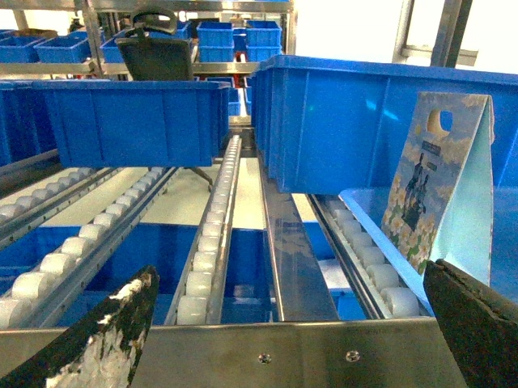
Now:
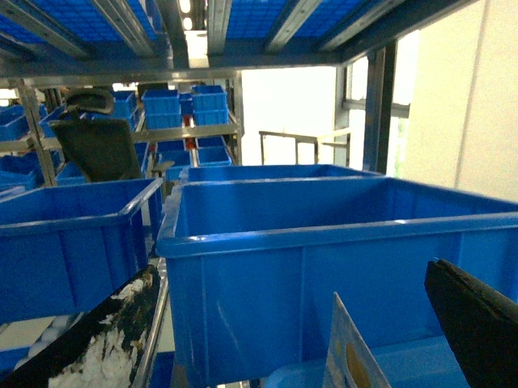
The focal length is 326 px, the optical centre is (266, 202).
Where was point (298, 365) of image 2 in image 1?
[367, 187]
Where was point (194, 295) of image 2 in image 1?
[297, 106]
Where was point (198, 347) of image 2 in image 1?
[293, 155]
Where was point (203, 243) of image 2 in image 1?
[312, 59]
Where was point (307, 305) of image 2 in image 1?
[383, 135]
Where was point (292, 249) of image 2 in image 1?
[379, 79]
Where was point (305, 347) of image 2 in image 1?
[375, 173]
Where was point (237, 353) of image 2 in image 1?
[321, 167]
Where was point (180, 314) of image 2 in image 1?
[284, 122]
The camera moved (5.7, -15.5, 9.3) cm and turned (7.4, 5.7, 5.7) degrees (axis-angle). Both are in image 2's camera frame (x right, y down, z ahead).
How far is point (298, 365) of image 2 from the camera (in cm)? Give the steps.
Match in image 1: (367, 187)
Lens distortion: small
Corrected for the turn = (367, 187) rotated by (-7.4, -5.7, -5.7) degrees = (333, 221)
Disparity in y = 221 - 365 = -144 px
Pixels from centre = 221 - 202 = 19 px
Depth = (focal length × move down - pixels from centre × move ahead) / disparity = (326 × (-15.5) - 19 × 9.3) / (-144) = (-5053 - 176.7) / (-144) = -5229.7 / (-144) = 36.3 cm
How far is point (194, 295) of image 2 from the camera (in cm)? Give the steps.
Match in image 1: (297, 106)
Lens distortion: small
Corrected for the turn = (297, 106) rotated by (-7.4, -5.7, -5.7) degrees = (257, 150)
Disparity in y = 150 - 295 = -145 px
Pixels from centre = 150 - 202 = -52 px
Depth = (focal length × move down - pixels from centre × move ahead) / disparity = (326 × (-15.5) - (-52) × 9.3) / (-145) = (-5053 - (-483.6)) / (-145) = -4569.4 / (-145) = 31.5 cm
